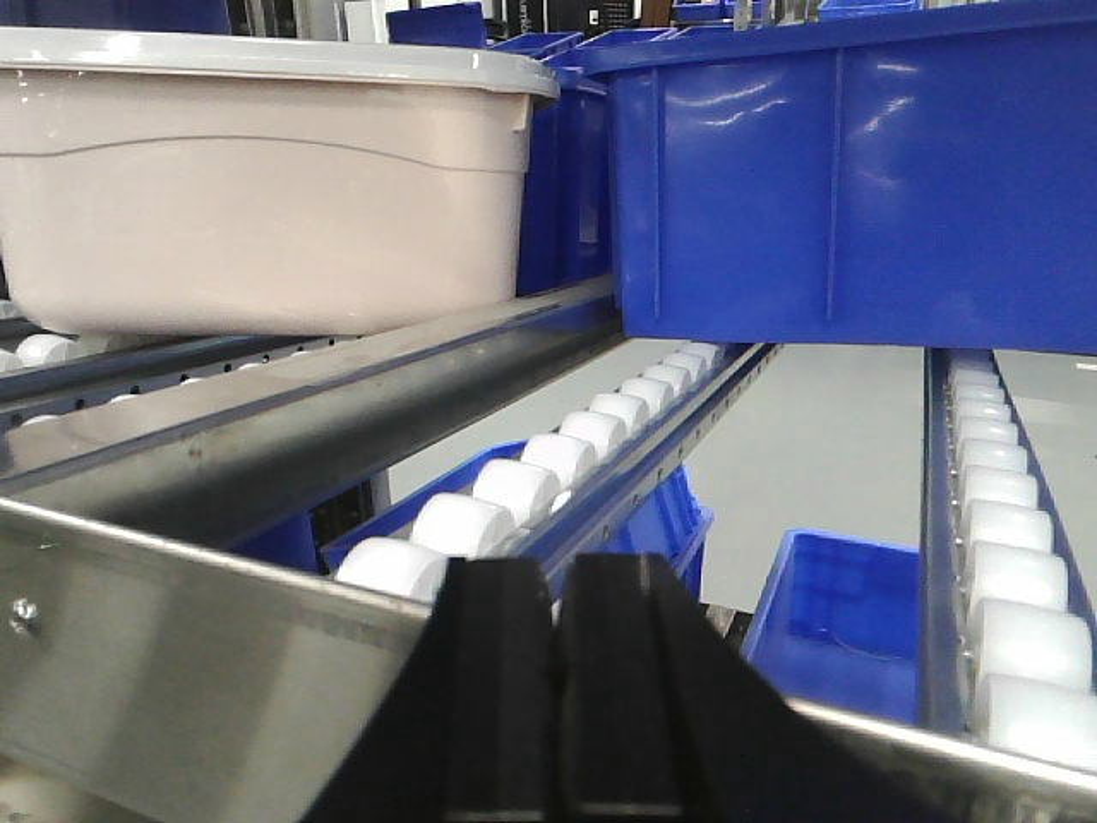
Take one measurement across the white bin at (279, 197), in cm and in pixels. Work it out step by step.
Real size ≈ 15.5 cm
Endpoints: (279, 40), (279, 333)
Size in the image = 333 - 40 = 293 px
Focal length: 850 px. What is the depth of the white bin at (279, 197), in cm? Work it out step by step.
Depth = focal length · real size / size in the image = 850 · 15.5 / 293 = 45.0 cm
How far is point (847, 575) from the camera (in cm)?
101.7
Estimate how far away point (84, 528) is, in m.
0.173
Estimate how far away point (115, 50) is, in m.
0.408
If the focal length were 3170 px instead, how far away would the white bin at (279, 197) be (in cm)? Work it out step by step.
Depth = focal length · real size / size in the image = 3170 · 15.5 / 293 = 167.7 cm
